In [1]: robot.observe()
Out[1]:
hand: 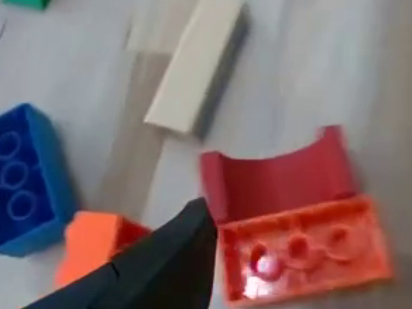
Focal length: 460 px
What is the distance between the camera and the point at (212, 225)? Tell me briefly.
The depth at the point at (212, 225) is 9.8 centimeters.
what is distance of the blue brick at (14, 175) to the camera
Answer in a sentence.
From the lens, the blue brick at (14, 175) is about 22.7 centimeters away.
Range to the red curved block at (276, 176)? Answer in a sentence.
The depth of the red curved block at (276, 176) is 19.8 centimeters.
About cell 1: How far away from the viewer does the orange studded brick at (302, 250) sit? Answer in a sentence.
The distance from the camera to the orange studded brick at (302, 250) comes out to 17.4 centimeters.
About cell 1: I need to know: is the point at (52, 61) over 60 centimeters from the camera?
No.
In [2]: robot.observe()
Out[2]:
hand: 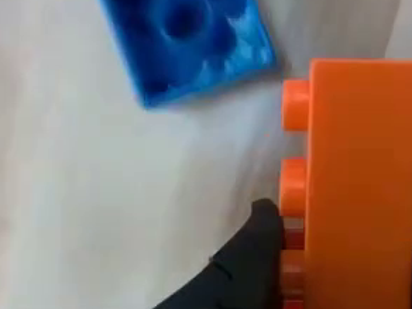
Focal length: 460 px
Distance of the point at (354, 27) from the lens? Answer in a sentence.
From where the picture was taken, the point at (354, 27) is about 11.2 centimeters away.
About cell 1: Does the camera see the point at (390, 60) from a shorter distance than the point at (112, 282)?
No.
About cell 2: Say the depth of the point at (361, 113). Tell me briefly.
The depth of the point at (361, 113) is 7.6 centimeters.
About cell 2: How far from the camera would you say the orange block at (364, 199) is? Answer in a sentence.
Relative to the camera, the orange block at (364, 199) sits at a depth of 7.4 centimeters.
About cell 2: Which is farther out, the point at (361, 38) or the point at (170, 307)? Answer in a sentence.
Of the two, the point at (361, 38) and the point at (170, 307), the farther is the point at (361, 38).
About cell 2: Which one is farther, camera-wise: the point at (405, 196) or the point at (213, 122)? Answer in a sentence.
Of the point at (405, 196) and the point at (213, 122), the camera is farther from the point at (213, 122).
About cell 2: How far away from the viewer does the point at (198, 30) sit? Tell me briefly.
The depth of the point at (198, 30) is 10.3 centimeters.
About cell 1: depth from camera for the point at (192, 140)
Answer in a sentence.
The distance between the lens and the point at (192, 140) is 22.1 centimeters.
